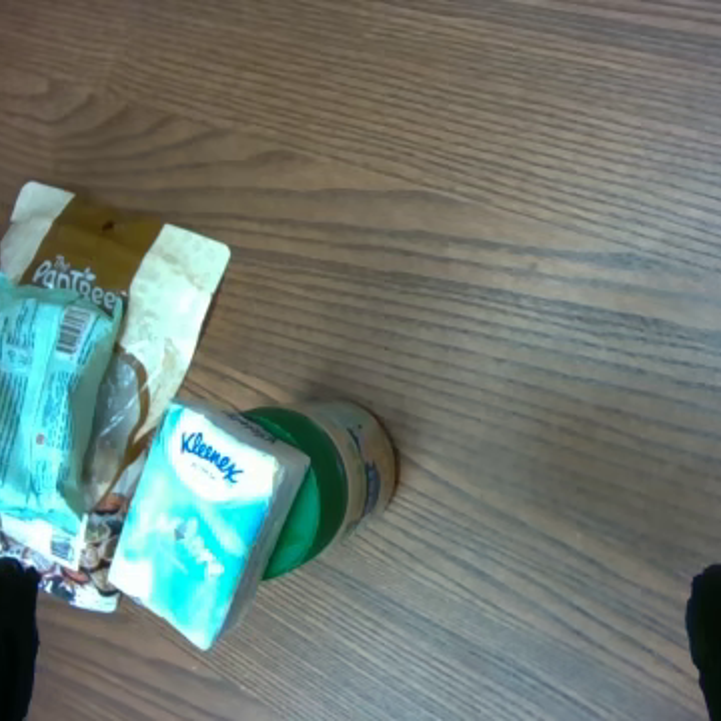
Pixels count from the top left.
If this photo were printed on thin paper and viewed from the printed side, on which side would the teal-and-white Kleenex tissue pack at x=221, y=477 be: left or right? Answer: Left.
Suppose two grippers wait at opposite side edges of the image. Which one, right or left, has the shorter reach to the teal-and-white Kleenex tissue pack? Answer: Left.
